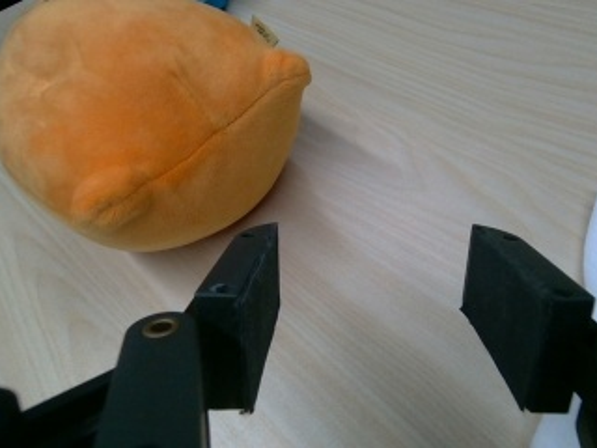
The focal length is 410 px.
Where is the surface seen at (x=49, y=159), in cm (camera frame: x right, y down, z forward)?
(-8.7, -2.3, 15.0)

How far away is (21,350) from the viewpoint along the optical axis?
201 millimetres

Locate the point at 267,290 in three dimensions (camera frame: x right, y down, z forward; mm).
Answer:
(-7, 15, 92)

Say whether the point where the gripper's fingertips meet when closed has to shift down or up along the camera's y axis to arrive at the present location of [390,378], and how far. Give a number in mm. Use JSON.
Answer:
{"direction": "down", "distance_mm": 51}

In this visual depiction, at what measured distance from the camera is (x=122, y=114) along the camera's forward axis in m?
0.149

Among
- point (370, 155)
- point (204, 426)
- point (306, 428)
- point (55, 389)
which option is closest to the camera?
point (204, 426)

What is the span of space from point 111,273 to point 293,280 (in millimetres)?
98

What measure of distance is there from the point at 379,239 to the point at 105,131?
12.2 cm

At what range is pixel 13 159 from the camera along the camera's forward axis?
158mm

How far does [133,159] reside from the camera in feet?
0.482

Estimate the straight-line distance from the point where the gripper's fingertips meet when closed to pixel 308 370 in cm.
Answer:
7.4

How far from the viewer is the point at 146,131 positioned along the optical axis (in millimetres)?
149

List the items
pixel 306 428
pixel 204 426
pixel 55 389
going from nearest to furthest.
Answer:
pixel 204 426
pixel 306 428
pixel 55 389

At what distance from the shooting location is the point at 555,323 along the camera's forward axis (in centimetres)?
6.6

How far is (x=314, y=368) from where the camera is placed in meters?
0.163

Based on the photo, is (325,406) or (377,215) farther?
(377,215)

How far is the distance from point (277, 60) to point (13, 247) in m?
0.190

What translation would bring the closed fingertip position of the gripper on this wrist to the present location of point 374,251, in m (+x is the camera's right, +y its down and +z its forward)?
(0.017, 0.004, 0.077)

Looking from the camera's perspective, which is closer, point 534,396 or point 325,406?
point 534,396

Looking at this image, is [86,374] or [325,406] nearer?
[325,406]

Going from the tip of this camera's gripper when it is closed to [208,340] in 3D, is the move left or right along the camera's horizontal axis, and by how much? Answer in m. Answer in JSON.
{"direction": "left", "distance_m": 0.034}

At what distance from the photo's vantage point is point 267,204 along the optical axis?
22.0cm

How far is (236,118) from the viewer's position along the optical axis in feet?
0.526

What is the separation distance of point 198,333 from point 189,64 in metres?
0.119

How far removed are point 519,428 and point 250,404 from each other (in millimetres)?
109

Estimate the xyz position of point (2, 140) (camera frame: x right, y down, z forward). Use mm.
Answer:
(-110, -31, 160)

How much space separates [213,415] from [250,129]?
114mm
